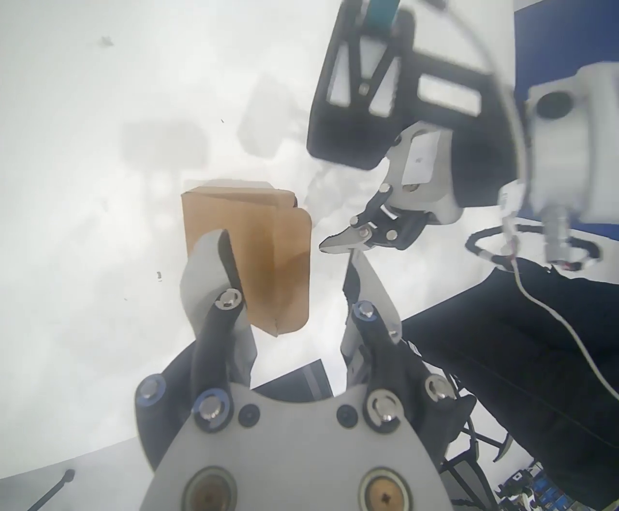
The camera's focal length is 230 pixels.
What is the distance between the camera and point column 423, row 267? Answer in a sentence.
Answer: The distance from the camera to point column 423, row 267 is 36.0 cm.
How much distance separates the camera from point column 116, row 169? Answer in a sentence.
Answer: The image puts point column 116, row 169 at a depth of 20.0 cm.
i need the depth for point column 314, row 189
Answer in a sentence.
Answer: In camera coordinates, point column 314, row 189 has a depth of 26.4 cm.
